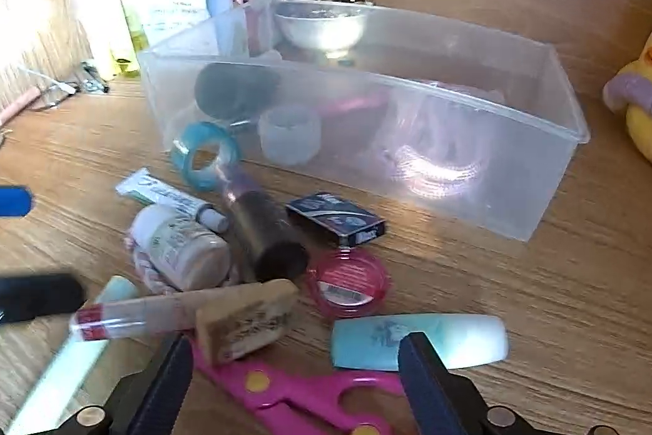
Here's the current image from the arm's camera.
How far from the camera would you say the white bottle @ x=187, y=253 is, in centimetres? 16.0 centimetres, roughly.
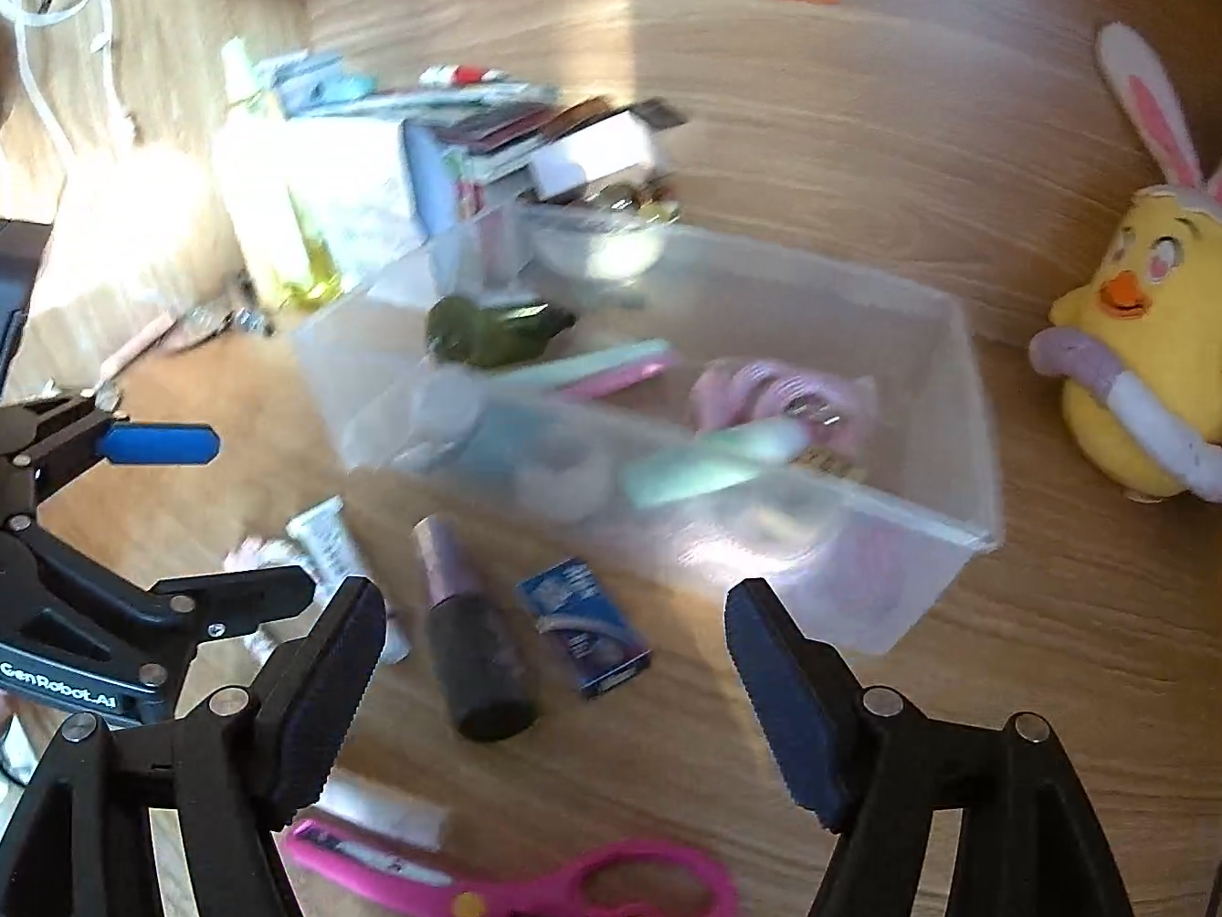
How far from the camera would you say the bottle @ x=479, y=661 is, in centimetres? 15.7 centimetres, roughly.
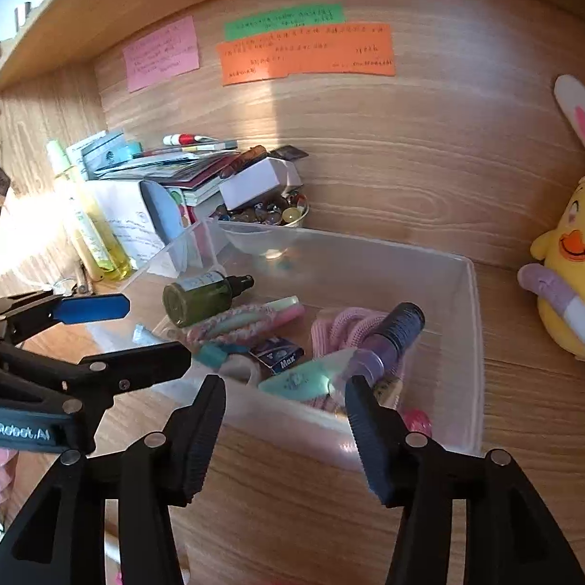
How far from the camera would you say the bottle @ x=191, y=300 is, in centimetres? 23.4 centimetres, roughly.
